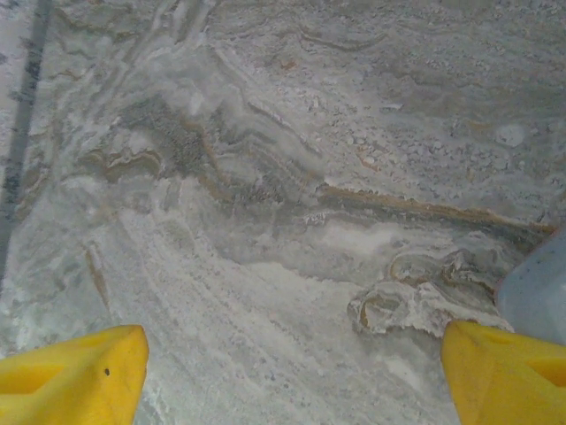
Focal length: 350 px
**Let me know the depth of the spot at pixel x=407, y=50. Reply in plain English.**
The spot at pixel x=407, y=50 is at a depth of 0.173 meters.

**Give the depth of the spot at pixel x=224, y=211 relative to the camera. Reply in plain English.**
The spot at pixel x=224, y=211 appears at a camera distance of 0.207 meters.

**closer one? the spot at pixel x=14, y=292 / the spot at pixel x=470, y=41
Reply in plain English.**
In this photo, of the spot at pixel x=14, y=292 and the spot at pixel x=470, y=41, the one closer to the camera is the spot at pixel x=470, y=41.

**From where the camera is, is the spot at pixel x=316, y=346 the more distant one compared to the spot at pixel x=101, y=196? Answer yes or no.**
No.

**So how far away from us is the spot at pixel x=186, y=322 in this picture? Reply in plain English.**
The camera depth at the spot at pixel x=186, y=322 is 0.210 meters.

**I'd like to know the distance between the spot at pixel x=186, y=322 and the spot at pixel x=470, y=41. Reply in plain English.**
Going straight from the spot at pixel x=186, y=322 to the spot at pixel x=470, y=41 covers 0.214 meters.

